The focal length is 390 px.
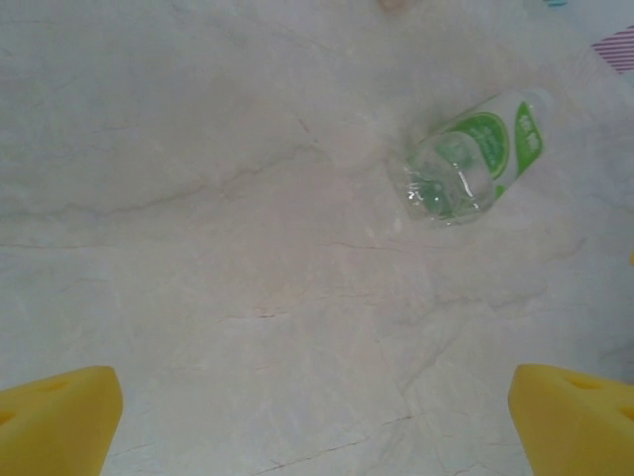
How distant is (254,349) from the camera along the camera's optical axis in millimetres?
205

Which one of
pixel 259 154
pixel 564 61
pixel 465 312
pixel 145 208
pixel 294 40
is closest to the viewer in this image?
pixel 145 208

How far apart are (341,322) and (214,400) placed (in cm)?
8.5

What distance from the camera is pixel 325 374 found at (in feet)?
0.74

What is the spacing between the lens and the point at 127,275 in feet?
0.58

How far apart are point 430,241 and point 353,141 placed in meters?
0.09

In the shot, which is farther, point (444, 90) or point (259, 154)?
point (444, 90)

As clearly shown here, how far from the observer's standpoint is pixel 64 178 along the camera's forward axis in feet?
0.55

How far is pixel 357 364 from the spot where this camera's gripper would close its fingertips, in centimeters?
15.5

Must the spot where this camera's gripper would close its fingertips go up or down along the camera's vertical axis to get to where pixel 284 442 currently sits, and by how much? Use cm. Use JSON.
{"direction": "down", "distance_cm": 7.5}

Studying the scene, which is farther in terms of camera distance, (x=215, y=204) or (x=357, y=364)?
(x=357, y=364)

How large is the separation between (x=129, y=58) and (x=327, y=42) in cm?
12.5

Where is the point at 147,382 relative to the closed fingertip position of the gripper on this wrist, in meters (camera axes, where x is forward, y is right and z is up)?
(0.084, -0.076, -0.030)

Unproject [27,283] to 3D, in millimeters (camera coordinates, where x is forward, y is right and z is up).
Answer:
(157, -116, -18)

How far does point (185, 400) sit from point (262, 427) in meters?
0.04

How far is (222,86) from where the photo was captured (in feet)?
0.69

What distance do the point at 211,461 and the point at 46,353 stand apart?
9.1 centimetres

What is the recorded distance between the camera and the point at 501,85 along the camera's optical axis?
0.35 metres

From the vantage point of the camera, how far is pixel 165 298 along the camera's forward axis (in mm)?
185

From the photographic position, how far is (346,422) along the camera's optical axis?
23.1cm

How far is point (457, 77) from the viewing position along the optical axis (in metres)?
0.32

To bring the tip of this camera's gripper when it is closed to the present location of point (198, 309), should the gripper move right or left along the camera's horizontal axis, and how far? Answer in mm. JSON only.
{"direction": "left", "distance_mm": 57}

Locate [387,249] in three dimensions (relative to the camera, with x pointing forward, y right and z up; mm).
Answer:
(262, 51, -7)

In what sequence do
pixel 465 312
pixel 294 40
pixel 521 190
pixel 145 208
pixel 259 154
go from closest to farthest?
1. pixel 145 208
2. pixel 259 154
3. pixel 294 40
4. pixel 465 312
5. pixel 521 190

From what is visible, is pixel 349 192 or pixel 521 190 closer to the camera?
pixel 349 192

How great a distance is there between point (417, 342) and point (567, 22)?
0.42 m

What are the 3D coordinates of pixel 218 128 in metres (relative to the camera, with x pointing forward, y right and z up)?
(0.208, -0.050, 0.059)
